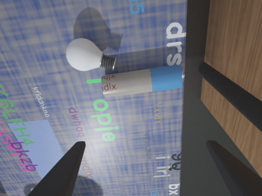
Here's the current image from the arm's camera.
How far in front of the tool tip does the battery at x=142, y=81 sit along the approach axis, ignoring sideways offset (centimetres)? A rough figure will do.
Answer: 6 cm
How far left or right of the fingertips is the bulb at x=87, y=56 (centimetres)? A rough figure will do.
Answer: 4 cm to the left
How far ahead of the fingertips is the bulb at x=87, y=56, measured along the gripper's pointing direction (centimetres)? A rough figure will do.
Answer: 5 cm
